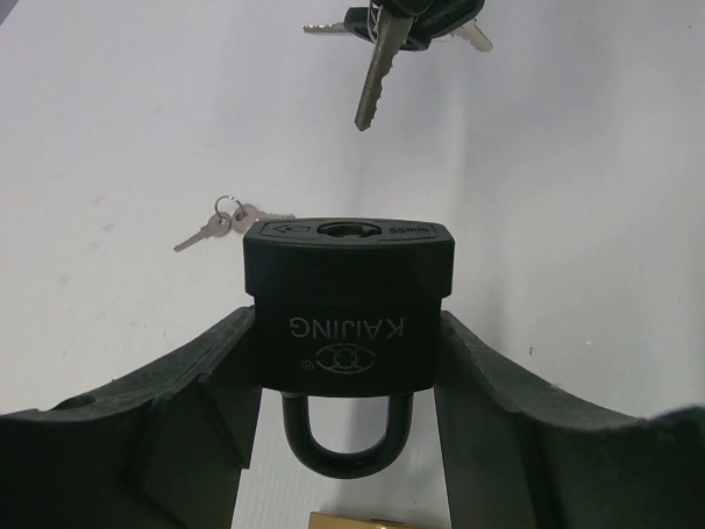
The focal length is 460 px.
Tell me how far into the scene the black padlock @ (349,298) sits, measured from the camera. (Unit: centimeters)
11.8 cm
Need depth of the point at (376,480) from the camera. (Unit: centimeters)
21.8 cm
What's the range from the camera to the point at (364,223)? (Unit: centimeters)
13.4 cm
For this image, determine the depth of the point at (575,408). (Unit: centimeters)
7.2 cm
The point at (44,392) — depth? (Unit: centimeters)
28.3 cm
